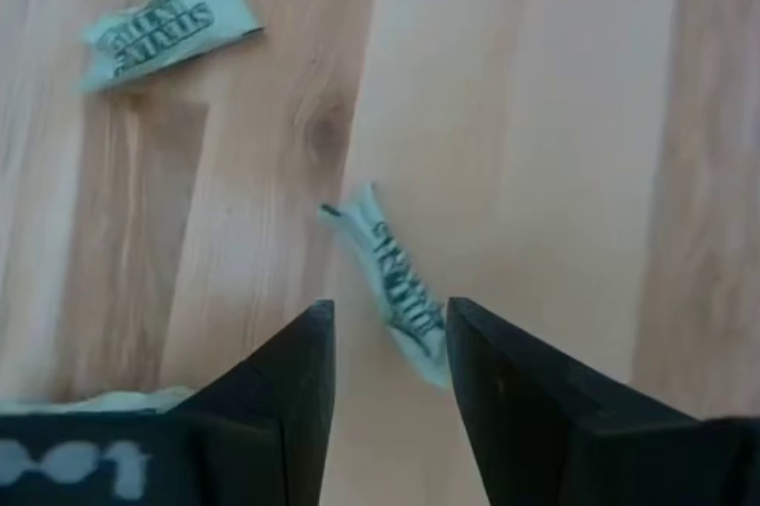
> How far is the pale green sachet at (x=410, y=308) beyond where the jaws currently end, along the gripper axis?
~0.020 metres
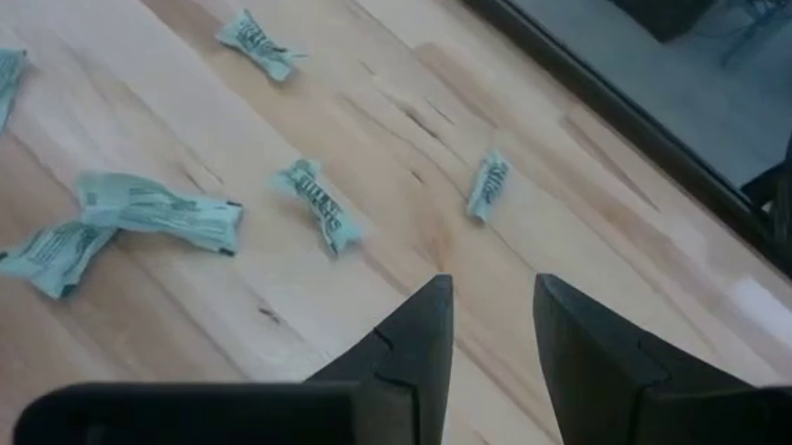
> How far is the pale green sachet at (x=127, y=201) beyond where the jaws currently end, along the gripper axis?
~0.089 metres
